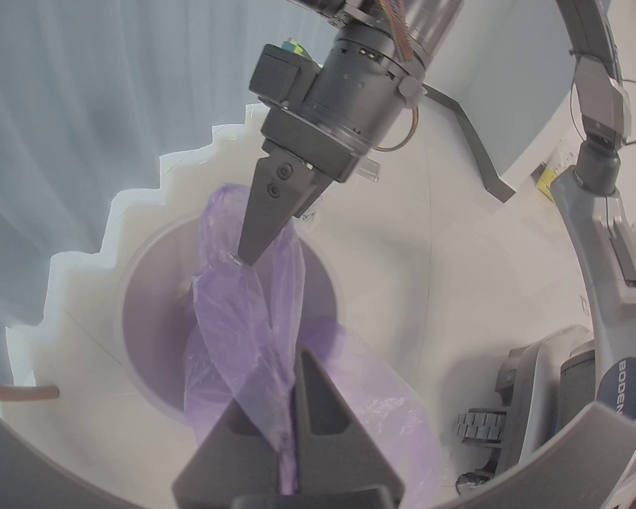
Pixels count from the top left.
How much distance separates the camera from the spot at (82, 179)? approx. 10.3 in
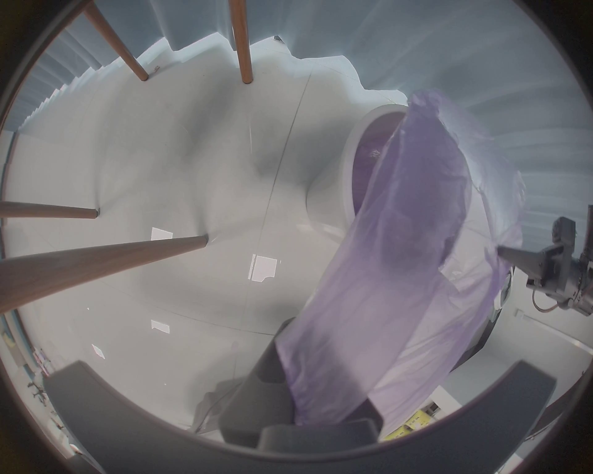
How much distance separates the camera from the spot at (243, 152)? approx. 12.7 in
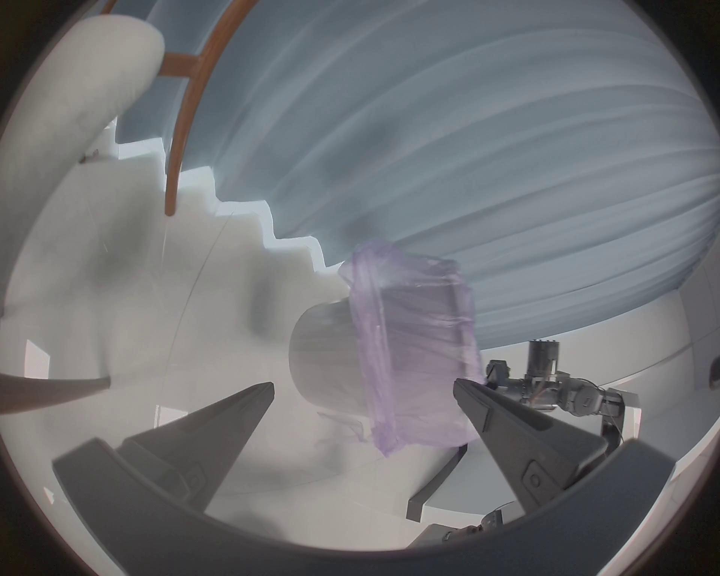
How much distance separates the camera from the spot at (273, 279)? approx. 22.3 in
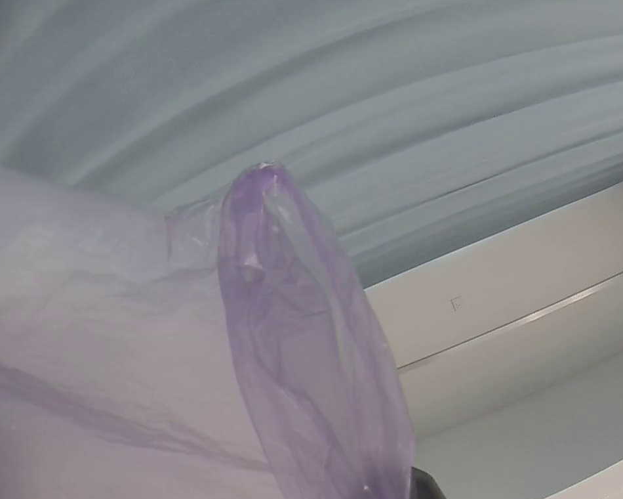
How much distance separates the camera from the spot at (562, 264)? approx. 64.5 in
